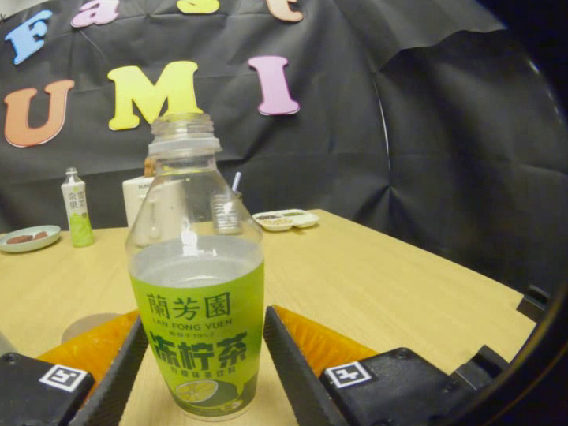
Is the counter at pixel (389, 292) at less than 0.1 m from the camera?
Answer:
nope
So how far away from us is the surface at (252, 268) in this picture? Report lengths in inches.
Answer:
4.2 in
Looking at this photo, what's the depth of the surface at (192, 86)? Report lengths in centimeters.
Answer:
70.9 cm
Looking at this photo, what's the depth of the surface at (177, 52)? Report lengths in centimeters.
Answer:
66.6 cm
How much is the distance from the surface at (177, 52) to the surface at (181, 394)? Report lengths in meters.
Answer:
1.002 m
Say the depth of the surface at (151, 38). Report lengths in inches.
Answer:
24.4 in
